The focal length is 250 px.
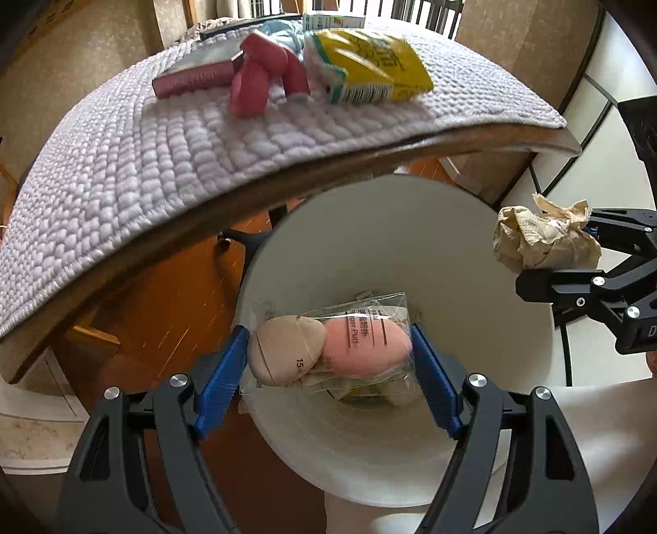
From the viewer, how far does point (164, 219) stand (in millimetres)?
91

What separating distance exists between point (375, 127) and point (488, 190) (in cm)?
134.2

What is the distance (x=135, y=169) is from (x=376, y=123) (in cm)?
13.5

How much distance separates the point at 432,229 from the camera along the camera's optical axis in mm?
210

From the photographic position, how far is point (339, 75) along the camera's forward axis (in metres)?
0.10

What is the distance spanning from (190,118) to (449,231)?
0.22 metres

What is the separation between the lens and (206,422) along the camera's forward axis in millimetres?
60

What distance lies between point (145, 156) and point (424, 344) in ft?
0.57

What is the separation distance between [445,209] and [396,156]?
105 mm

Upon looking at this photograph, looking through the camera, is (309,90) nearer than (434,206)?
Yes

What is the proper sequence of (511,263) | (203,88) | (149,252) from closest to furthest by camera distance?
(149,252)
(511,263)
(203,88)

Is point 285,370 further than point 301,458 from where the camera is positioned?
No

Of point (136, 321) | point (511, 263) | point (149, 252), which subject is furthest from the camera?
point (136, 321)

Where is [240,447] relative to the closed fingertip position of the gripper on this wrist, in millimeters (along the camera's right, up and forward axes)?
(-288, -574, 542)

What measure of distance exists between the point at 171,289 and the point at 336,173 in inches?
40.75

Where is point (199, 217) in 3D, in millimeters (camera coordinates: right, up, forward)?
(-53, 22, 96)

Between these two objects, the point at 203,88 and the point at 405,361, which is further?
the point at 203,88

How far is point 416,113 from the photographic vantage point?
12.5 cm

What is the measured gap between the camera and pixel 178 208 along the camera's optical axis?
3.66 inches

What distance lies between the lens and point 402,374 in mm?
100

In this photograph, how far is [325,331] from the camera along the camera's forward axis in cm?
10.2

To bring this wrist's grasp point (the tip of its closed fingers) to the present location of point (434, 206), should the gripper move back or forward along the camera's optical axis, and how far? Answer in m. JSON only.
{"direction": "forward", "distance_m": 0.067}

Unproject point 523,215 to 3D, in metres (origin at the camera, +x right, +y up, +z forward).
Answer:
(0.108, 0.029, 0.104)

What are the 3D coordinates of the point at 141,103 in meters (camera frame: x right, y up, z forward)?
(-0.160, 0.144, 0.140)

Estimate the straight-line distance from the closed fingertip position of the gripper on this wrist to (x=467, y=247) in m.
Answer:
0.17

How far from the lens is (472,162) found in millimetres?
1051

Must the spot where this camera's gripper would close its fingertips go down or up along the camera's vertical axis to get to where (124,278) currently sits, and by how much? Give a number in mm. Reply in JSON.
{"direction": "up", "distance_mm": 31}
